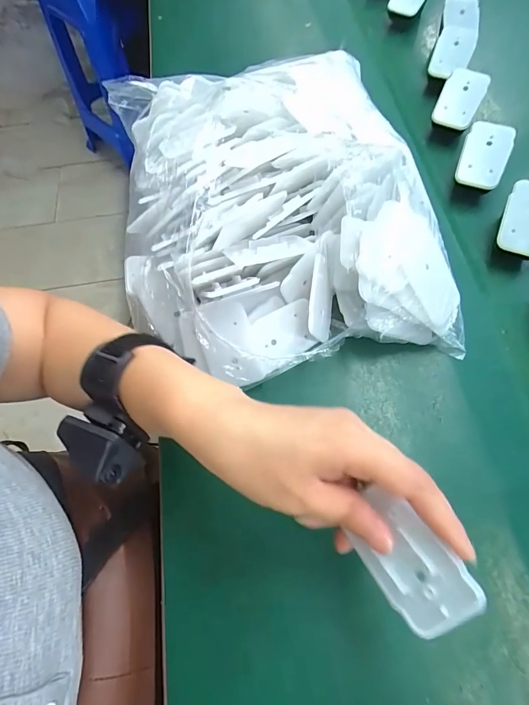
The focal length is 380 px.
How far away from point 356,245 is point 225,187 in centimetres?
11.7

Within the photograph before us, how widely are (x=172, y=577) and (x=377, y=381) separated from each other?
21.7 centimetres

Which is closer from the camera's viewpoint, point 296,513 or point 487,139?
point 296,513

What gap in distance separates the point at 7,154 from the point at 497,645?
1.86 meters

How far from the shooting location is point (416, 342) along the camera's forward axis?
31.4 centimetres

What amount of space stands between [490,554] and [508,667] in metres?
0.06

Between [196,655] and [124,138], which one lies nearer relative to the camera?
[196,655]

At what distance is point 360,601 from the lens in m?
0.27

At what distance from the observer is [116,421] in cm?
24.5

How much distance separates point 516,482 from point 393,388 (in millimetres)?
110

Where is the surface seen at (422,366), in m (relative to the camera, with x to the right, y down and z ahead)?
(0.132, 0.012, 0.316)

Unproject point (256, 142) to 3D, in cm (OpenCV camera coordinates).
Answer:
(-0.7, -17.2, 30.9)

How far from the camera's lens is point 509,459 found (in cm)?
29.1

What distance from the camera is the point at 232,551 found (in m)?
0.29

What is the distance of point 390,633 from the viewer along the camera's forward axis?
256 mm

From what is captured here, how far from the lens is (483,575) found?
25.7 cm

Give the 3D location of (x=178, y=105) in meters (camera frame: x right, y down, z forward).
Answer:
(-0.080, -0.229, 0.351)

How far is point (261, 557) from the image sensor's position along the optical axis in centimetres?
28.8

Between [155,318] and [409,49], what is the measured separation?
0.50m

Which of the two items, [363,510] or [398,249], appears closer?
[363,510]

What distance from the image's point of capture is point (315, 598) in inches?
10.83

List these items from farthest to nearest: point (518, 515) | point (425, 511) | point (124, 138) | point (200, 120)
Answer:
point (124, 138)
point (200, 120)
point (518, 515)
point (425, 511)

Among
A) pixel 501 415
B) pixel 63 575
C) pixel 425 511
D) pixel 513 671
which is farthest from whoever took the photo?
pixel 501 415
